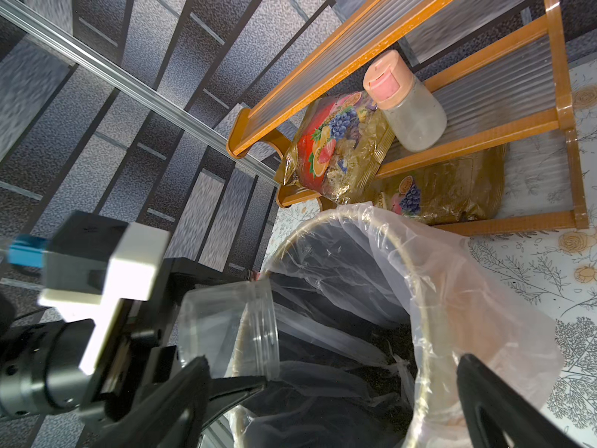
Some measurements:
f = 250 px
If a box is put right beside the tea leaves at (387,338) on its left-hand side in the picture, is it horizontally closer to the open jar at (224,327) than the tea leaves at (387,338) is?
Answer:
Yes.
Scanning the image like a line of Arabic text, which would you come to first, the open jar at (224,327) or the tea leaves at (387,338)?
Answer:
The tea leaves.
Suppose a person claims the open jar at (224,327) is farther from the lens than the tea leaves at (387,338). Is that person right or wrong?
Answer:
Wrong.
